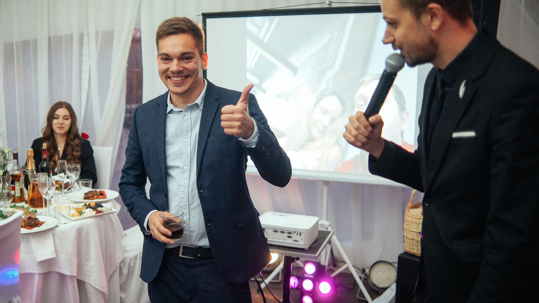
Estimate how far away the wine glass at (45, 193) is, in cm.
264.9
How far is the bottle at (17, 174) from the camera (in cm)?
272.4
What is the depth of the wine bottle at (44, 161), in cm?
304.1
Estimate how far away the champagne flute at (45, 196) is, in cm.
264.9
